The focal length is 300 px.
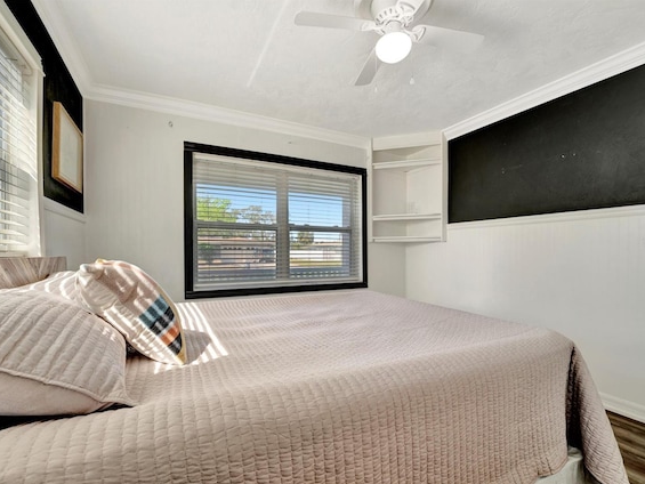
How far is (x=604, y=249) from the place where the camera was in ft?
7.09

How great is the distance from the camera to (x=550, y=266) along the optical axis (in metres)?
2.46

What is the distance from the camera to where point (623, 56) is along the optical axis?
2.05 meters

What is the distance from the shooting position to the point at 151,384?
0.83 m

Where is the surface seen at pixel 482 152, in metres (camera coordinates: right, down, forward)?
(1.61, -0.90, 3.05)

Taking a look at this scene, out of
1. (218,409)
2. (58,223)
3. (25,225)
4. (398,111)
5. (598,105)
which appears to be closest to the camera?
(218,409)

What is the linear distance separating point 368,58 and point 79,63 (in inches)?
77.6

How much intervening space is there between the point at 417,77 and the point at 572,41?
37.1 inches

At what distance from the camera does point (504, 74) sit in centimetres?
229

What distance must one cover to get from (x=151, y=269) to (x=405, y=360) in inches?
94.3

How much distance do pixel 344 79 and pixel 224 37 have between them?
91 cm

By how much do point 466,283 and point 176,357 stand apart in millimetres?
2914

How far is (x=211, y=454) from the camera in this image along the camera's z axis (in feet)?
1.98

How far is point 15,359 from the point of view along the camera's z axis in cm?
56

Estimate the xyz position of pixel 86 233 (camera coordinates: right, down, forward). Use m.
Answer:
(-1.88, -0.07, 2.36)

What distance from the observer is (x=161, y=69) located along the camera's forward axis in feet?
7.10

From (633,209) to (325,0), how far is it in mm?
2352

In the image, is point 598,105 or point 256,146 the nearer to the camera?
point 598,105

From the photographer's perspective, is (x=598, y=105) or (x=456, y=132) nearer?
(x=598, y=105)

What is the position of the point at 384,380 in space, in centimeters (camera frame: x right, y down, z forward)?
(17, 38, 84)

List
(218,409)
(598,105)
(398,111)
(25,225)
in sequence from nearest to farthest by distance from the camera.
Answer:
1. (218,409)
2. (25,225)
3. (598,105)
4. (398,111)

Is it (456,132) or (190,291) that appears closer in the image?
(190,291)

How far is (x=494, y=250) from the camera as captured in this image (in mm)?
2862
